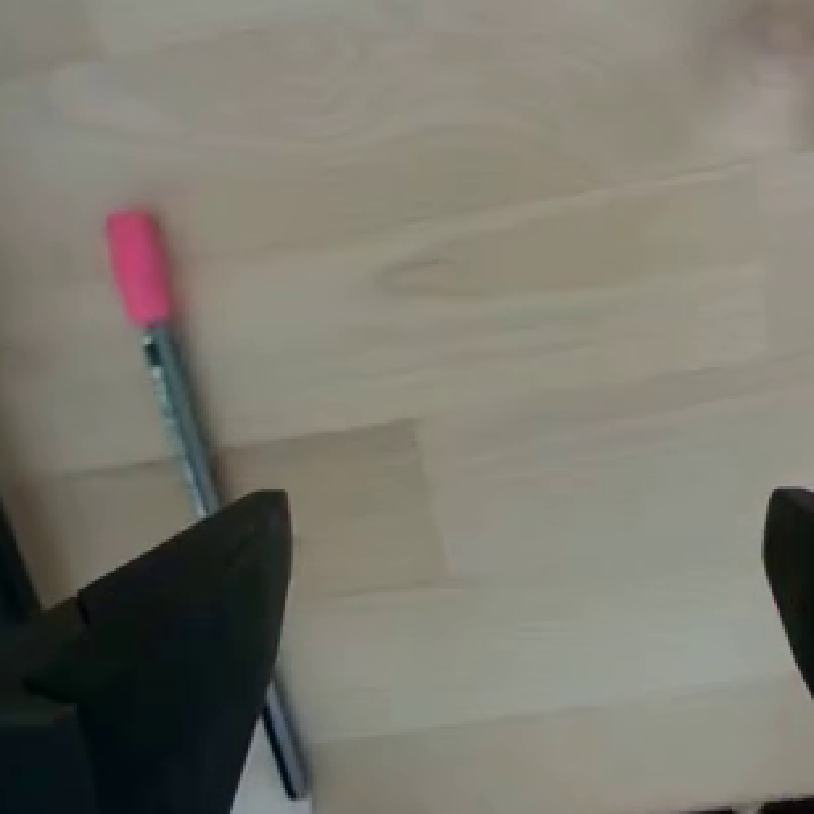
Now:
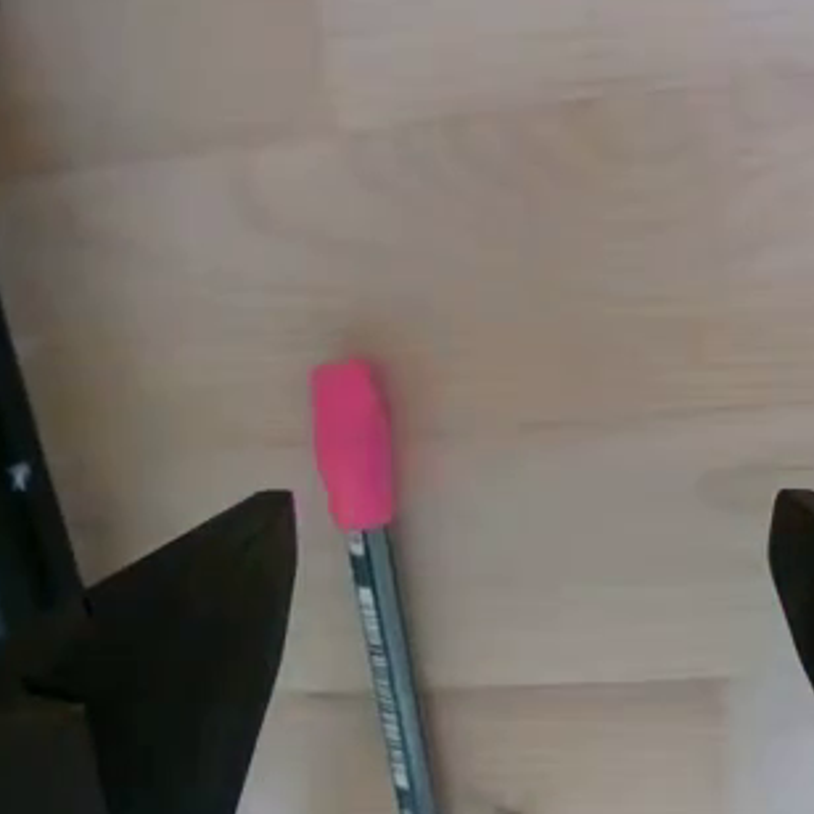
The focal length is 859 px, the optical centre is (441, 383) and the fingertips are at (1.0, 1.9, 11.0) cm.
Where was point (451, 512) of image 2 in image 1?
[213, 312]
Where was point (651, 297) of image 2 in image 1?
[326, 154]
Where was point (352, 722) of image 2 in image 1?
[172, 481]
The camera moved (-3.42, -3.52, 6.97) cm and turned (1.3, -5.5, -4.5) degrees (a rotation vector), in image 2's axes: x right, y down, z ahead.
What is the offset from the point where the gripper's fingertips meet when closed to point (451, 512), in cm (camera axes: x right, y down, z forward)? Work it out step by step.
Same point in image 1: (213, 312)
Lens distortion: small
Without the rotation = (213, 312) rotated by (-1.3, 5.5, 4.5) degrees = (305, 319)
Shift in y = 319 - 512 = -193 px
Pixels from centre = 319 - 383 = -64 px
Depth = (focal length · move down - pixels from centre · move ahead) / shift = (859 · (-3.52) - (-64) · 6.97) / (-193) = (-3023.68 - (-446.08)) / (-193) = -2577.6 / (-193) = 13.4 cm
Right of the camera = (x - centre x) · depth / focal length = (451 - 441) · 13.4 / 859 = 0.2 cm
Down from the camera = (y - centre y) · depth / focal length = (512 - 383) · 13.4 / 859 = 2.0 cm
Offset = (right, down, depth) - fingertips = (0.2, 2.0, 13.4) - (1.0, 1.9, 11.0) = (-0.8, 0.1, 2.4) cm
If I closed now, would that point be between the fingertips? no
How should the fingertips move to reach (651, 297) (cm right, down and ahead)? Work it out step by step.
Same point in image 1: (326, 154)
Lens distortion: small
Without the rotation = (326, 154) rotated by (-1.3, 5.5, 4.5) degrees = (427, 171)
Shift in x = 427 - 651 = -224 px
Pixels from centre = 427 - 441 = -14 px
Depth = (focal length · move right - pixels from centre · move ahead) / shift = (859 · (-3.42) - (-14) · 6.97) / (-224) = (-2937.78 - (-97.58)) / (-224) = -2840.2 / (-224) = 12.7 cm
Right of the camera = (x - centre x) · depth / focal length = (651 - 441) · 12.7 / 859 = 3.1 cm
Down from the camera = (y - centre y) · depth / focal length = (297 - 383) · 12.7 / 859 = -1.3 cm
Offset = (right, down, depth) - fingertips = (3.1, -1.3, 12.7) - (1.0, 1.9, 11.0) = (2.1, -3.2, 1.7) cm
If I closed now, would that point be between the fingertips? no
